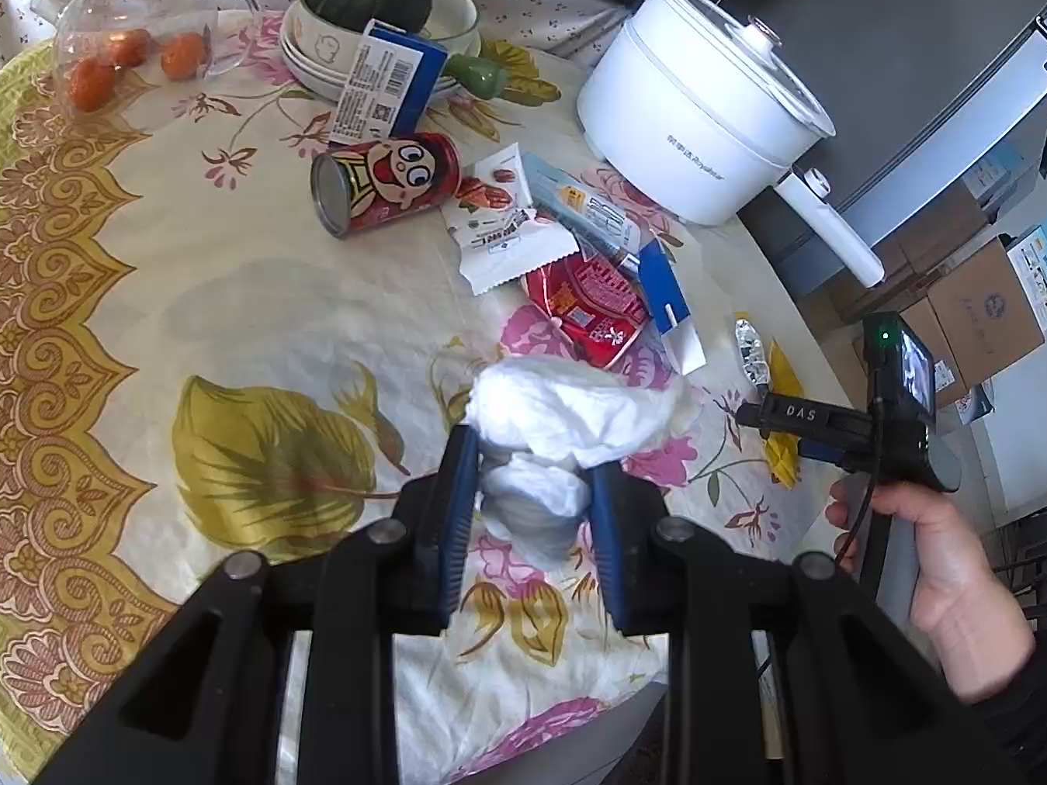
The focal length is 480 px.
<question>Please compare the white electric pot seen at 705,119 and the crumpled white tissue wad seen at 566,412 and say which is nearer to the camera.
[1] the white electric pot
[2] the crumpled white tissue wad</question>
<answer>[2] the crumpled white tissue wad</answer>
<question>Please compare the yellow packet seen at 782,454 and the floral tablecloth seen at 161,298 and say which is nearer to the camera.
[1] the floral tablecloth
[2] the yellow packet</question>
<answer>[1] the floral tablecloth</answer>
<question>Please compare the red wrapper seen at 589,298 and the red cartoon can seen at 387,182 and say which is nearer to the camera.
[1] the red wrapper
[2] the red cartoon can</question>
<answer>[2] the red cartoon can</answer>
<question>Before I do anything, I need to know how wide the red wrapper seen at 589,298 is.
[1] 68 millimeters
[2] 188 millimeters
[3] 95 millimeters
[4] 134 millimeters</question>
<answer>[1] 68 millimeters</answer>
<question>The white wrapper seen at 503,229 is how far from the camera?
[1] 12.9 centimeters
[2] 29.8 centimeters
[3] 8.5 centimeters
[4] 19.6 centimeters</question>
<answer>[2] 29.8 centimeters</answer>
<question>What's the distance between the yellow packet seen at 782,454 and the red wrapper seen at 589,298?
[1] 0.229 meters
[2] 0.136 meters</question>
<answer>[1] 0.229 meters</answer>
